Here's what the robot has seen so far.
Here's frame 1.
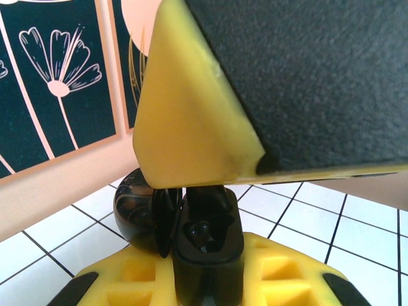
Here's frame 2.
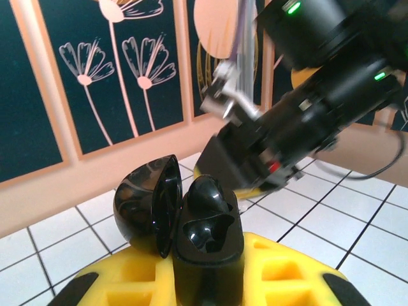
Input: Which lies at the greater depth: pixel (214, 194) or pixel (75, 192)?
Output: pixel (75, 192)
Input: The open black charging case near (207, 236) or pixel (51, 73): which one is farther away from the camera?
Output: pixel (51, 73)
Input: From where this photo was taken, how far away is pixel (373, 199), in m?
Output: 0.556 m
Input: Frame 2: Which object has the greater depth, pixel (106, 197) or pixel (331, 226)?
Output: pixel (106, 197)
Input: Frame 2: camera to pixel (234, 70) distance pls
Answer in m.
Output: 0.267 m
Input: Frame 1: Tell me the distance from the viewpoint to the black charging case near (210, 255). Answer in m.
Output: 0.065 m
